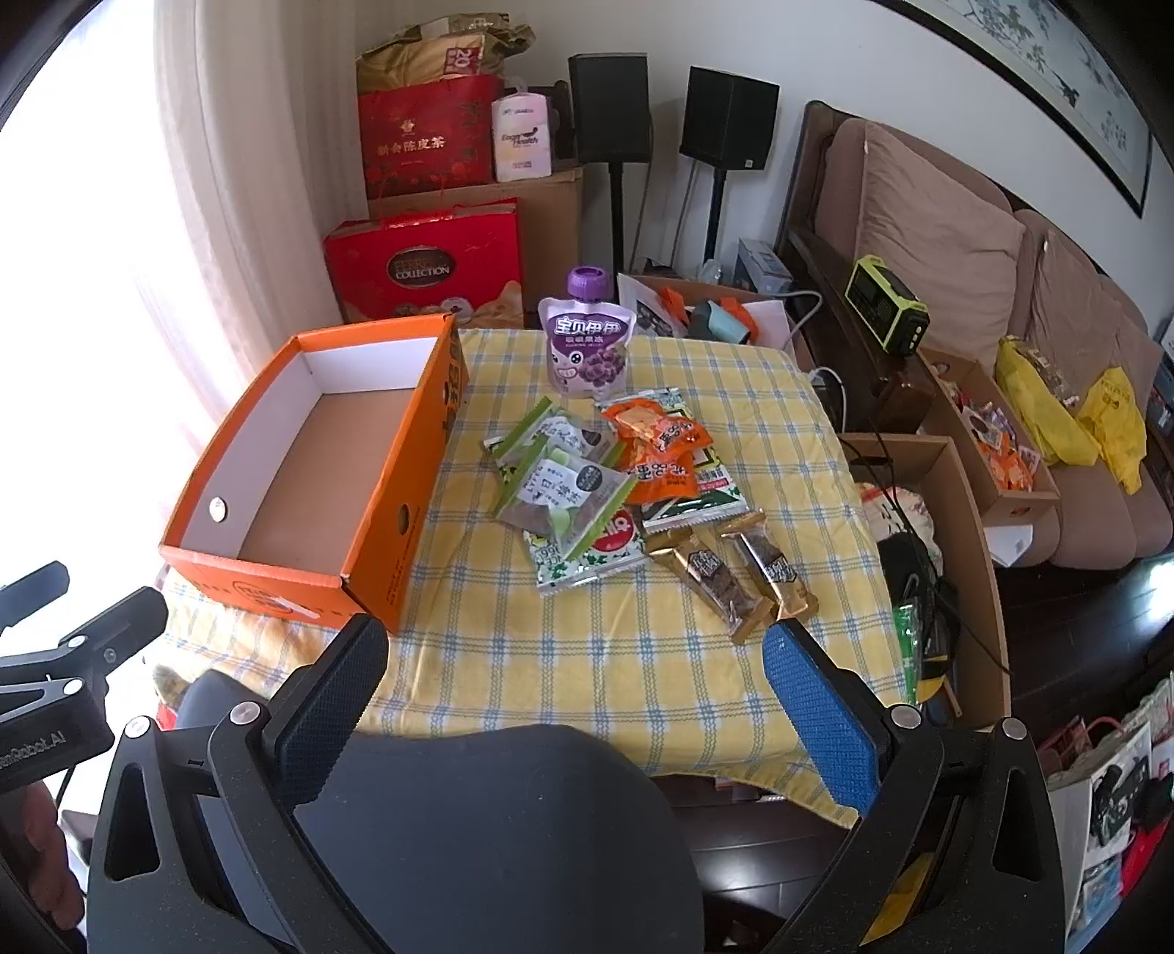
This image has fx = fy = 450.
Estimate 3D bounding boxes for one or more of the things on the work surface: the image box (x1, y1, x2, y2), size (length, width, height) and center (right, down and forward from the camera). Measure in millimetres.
1. brown snack bar: [718, 510, 818, 622]; [85, 32, 20]; [121, 59, 276] mm
2. brown snack bar: [646, 528, 774, 645]; [88, 34, 21]; [76, 63, 270] mm
3. orange cardboard box: [160, 315, 467, 633]; [252, 205, 77]; [-205, -19, 294] mm

